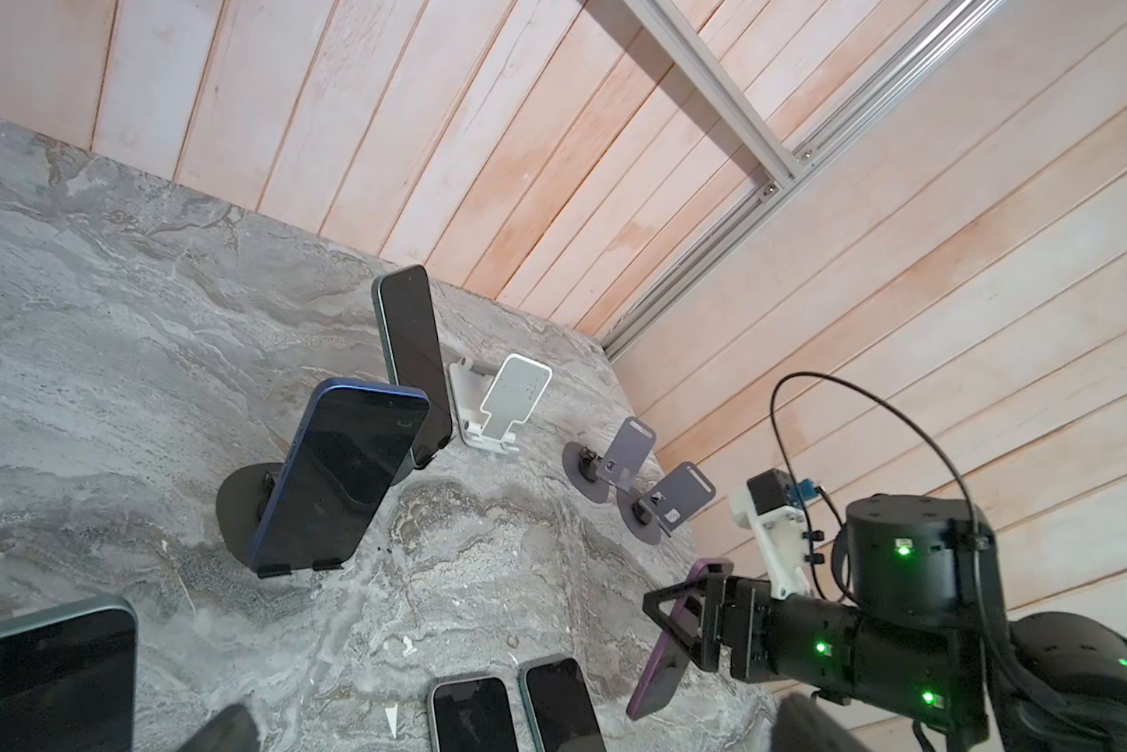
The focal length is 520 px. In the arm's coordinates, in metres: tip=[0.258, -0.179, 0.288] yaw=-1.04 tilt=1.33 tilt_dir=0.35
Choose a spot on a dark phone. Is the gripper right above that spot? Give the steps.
Dark phone: at (360, 422)
Spot straight below the gripper: below the picture
Error right in the picture: about -0.006 m
Error up in the picture: about 0.185 m
Picture right, in the arm's axes = (cos(yaw), sin(yaw)) = (cos(-1.04), sin(-1.04)) = (0.506, -0.862)
Picture up, in the arm's axes = (-sin(yaw), cos(yaw)) = (0.862, 0.506)
Move = error right * picture right + error up * picture up = -0.006 * (0.506, -0.862) + 0.185 * (0.862, 0.506) = (0.156, 0.099) m
Target = tip + move = (0.258, -0.179) + (0.156, 0.099) = (0.414, -0.080) m
Length of the move = sqrt(0.156^2 + 0.099^2) = 0.185 m
Lined up (within 0.02 m)? 0.185 >= 0.02, so no
